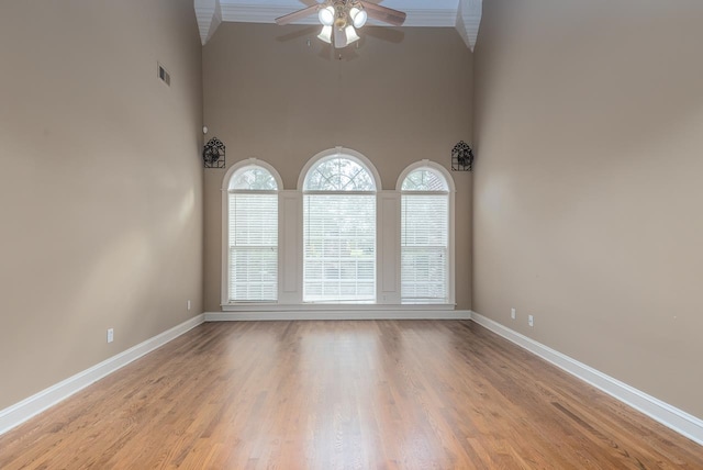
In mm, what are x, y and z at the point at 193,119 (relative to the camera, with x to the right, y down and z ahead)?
(-2273, -1671, 5492)

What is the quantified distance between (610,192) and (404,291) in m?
3.39

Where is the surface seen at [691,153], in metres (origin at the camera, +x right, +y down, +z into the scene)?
(2.13, -0.51, 2.38)

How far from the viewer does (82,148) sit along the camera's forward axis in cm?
315

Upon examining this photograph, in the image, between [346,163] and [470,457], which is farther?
[346,163]

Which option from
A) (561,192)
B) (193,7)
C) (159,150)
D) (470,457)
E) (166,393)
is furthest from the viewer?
(193,7)

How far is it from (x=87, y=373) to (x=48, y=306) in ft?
2.50

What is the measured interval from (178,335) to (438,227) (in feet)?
13.3

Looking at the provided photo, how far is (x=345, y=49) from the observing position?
19.5 feet

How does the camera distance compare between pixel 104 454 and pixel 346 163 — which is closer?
pixel 104 454

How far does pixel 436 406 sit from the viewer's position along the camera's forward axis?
9.09 ft

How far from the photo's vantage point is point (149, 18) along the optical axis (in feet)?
14.0

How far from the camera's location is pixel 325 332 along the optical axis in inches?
200

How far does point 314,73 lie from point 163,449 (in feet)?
17.4

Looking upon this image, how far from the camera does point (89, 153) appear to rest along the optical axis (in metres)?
3.23

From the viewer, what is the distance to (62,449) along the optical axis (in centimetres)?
220

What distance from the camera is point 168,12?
4707 millimetres

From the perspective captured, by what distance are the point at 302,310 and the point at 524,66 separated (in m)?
4.40

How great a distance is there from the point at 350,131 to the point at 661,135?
13.4 ft

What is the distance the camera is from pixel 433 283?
602cm

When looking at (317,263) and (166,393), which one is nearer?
(166,393)

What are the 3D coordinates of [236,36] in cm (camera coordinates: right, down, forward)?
(-176, -304, 585)

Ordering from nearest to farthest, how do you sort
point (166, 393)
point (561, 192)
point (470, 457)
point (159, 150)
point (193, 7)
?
point (470, 457) < point (166, 393) < point (561, 192) < point (159, 150) < point (193, 7)
